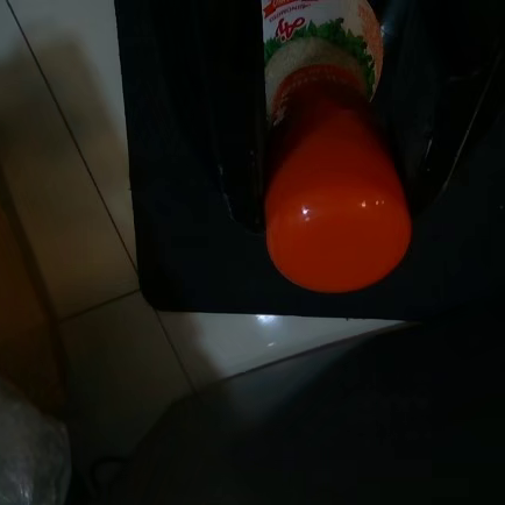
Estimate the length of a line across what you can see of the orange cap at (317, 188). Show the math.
Actual size ≈ 2.1 cm
Edge pixels: (269, 188), (402, 188)
Size in the image = 402 - 269 = 133 px
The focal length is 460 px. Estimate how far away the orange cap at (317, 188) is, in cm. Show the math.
Depth = focal length × actual size / size in the image = 460 × 2.1 / 133 = 7.3 cm
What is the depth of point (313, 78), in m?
0.099
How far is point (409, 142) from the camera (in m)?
0.074
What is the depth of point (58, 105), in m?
0.711
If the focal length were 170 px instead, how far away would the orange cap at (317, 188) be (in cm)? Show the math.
Depth = focal length × actual size / size in the image = 170 × 2.1 / 133 = 2.7 cm
